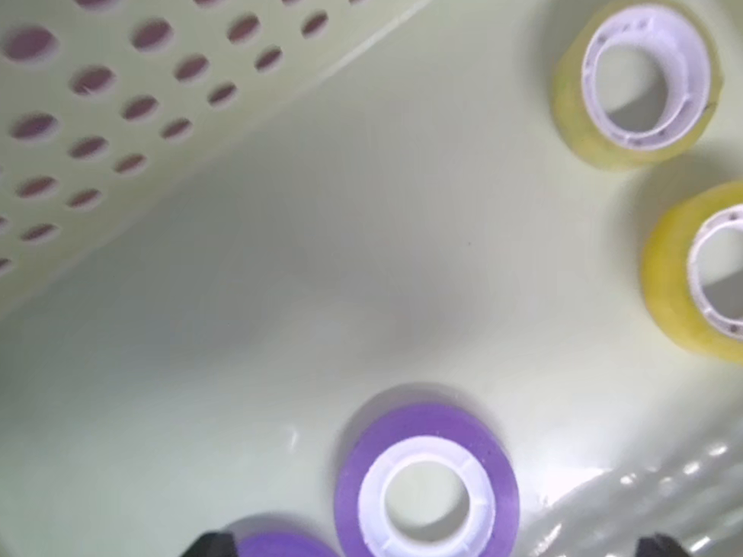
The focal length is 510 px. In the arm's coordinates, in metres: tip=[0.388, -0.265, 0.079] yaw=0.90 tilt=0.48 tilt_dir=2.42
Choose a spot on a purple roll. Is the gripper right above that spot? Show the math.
Purple roll: at (426, 502)
Where the gripper would land: (434, 437)
Gap right in the picture ≈ -0.003 m
Gap up in the picture ≈ -0.019 m
Picture right, in the arm's axes = (cos(yaw), sin(yaw)) = (cos(0.90), sin(0.90)) = (0.622, 0.783)
Picture up, in the arm's axes = (-sin(yaw), cos(yaw)) = (-0.783, 0.622)
Move = gap right · picture right + gap up · picture up = -0.003 · (0.622, 0.783) + (-0.019) · (-0.783, 0.622) = (0.013, -0.014) m
Goal = tip + move = (0.388, -0.265) + (0.013, -0.014) = (0.401, -0.279) m
Distance to move = √(0.013² + (-0.014)²) = 0.019 m
Lined up (within 0.02 m)? 0.019 < 0.02, so yes
